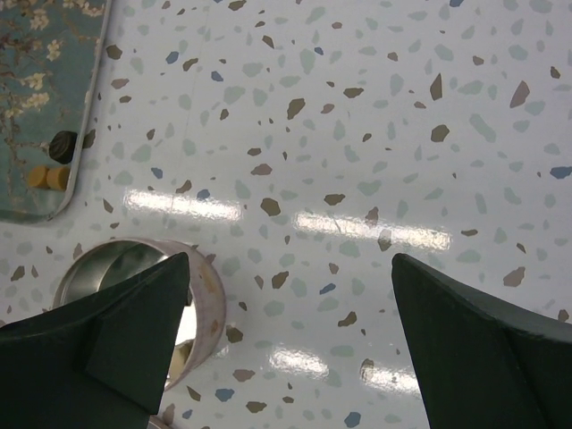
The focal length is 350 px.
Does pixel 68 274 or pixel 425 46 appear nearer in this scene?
pixel 68 274

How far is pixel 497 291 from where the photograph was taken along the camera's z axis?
0.307 metres

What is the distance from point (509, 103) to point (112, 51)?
0.414 metres

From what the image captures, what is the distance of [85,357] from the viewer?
7.5 centimetres

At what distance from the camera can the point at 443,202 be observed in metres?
0.320

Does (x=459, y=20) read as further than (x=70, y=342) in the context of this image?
Yes

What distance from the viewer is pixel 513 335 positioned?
0.068 meters

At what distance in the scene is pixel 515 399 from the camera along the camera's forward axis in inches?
2.67

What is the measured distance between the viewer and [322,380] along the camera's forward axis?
0.320 m

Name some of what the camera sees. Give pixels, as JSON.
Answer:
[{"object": "tin", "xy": [134, 268]}]

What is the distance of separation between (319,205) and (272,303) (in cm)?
10.4

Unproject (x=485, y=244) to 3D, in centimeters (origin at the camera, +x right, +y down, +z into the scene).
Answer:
(17.2, 2.2, 31.2)

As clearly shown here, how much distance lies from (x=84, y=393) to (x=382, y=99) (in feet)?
1.087

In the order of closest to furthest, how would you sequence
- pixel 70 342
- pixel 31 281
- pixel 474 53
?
1. pixel 70 342
2. pixel 474 53
3. pixel 31 281

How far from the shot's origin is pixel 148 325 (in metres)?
0.107

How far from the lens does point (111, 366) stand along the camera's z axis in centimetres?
8.6

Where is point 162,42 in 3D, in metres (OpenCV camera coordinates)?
(-0.142, -0.193, 0.378)

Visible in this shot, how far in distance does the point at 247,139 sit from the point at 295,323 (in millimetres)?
186
